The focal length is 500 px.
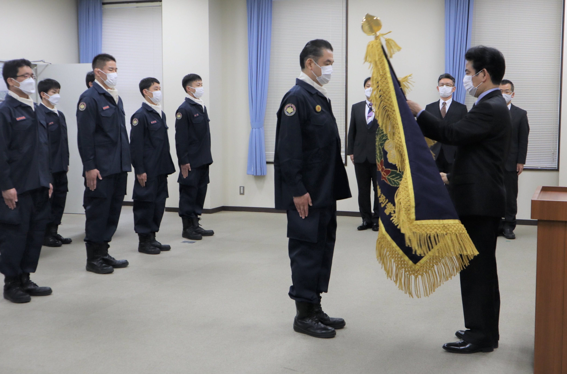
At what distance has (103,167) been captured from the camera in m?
3.71

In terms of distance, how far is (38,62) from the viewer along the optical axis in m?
6.45

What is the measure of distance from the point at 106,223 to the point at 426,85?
4146mm

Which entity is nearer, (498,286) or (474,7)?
(498,286)

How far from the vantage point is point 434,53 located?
607 centimetres

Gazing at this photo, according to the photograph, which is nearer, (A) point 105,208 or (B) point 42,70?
(A) point 105,208

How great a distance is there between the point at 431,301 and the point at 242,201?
4195 mm

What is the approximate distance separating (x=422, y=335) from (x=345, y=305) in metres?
0.57

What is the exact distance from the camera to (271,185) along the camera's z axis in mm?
6828

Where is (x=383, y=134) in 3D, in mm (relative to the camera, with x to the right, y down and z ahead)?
(460, -242, 2281)

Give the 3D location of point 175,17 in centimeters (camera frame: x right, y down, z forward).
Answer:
(-143, -225, 659)

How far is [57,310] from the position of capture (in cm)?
296

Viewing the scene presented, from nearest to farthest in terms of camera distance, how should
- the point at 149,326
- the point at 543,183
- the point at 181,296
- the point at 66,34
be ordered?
the point at 149,326 → the point at 181,296 → the point at 543,183 → the point at 66,34

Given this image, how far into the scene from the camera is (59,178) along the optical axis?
506 cm

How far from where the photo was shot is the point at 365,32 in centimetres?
213

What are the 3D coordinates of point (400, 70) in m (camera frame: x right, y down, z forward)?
(1.46, -1.46, 6.18)

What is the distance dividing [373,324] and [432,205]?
0.94m

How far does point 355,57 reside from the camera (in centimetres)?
634

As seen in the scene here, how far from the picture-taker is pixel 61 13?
23.8ft

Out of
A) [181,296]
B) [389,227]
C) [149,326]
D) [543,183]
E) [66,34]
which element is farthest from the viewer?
[66,34]

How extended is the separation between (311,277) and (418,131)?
90cm

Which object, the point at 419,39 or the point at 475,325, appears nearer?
the point at 475,325

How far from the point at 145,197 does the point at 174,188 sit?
2346 mm
